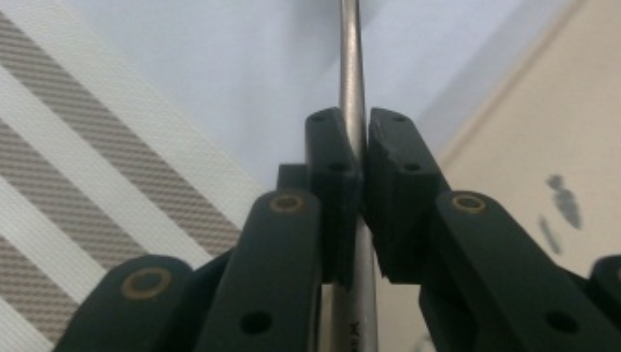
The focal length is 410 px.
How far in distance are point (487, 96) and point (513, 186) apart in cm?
3.4

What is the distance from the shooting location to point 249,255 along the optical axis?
6.6 cm

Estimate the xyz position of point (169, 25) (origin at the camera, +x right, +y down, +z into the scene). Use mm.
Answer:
(-46, -50, 137)

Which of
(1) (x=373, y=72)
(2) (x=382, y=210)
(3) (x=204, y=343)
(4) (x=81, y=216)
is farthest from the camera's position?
(1) (x=373, y=72)

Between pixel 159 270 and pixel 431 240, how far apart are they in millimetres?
50

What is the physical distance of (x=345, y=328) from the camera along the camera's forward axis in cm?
8.9

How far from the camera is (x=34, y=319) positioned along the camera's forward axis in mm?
115

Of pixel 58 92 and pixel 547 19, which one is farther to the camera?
pixel 547 19

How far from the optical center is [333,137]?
9.4cm

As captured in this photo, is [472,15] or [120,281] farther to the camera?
[472,15]

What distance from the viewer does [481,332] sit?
0.059m

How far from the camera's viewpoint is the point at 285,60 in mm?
140

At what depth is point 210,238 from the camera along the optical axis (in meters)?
0.126

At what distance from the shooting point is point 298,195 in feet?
0.266

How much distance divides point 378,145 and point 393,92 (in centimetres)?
5.9

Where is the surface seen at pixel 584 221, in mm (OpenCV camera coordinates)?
(99, 17, 142)

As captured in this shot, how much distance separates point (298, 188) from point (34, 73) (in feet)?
0.317
